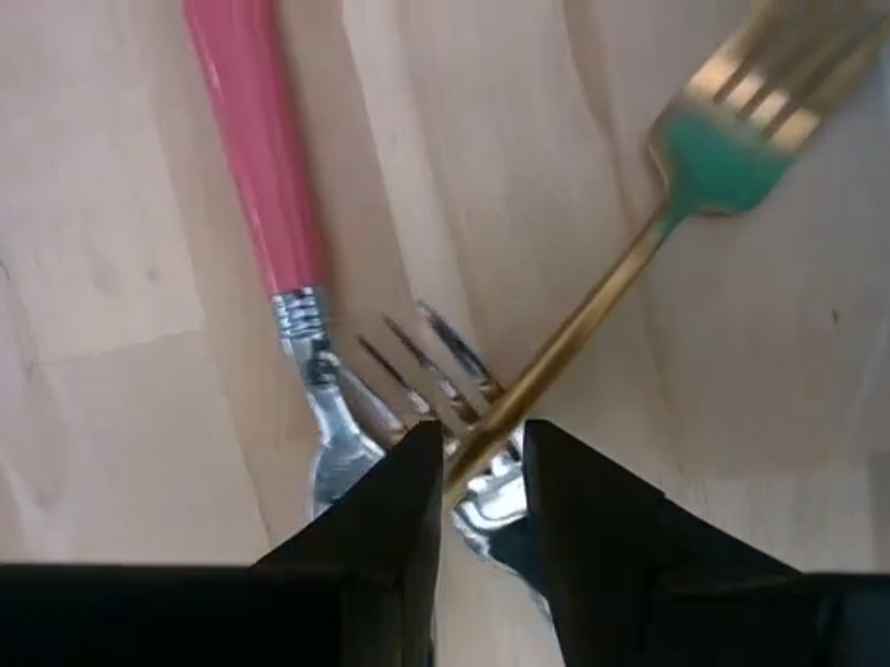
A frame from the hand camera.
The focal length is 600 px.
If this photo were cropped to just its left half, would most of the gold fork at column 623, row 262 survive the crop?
No.
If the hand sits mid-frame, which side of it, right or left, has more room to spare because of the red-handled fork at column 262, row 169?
Right.
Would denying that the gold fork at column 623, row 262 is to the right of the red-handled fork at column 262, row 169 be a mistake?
Yes.
